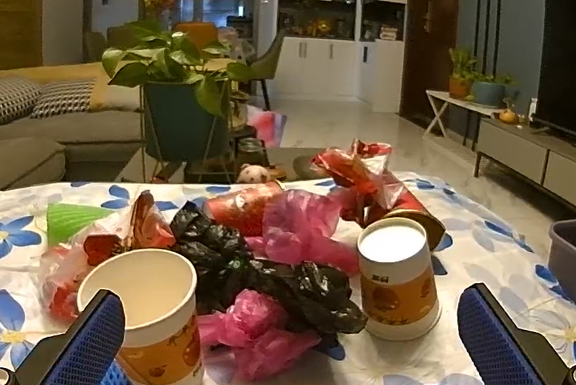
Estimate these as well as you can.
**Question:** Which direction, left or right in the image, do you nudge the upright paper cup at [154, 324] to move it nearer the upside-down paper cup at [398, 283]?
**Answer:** Right

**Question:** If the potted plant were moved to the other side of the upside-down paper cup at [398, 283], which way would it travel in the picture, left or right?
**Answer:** Right

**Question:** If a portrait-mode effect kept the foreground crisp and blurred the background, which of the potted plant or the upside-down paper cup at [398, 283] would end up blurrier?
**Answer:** The potted plant

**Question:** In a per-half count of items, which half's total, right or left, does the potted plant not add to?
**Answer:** Right

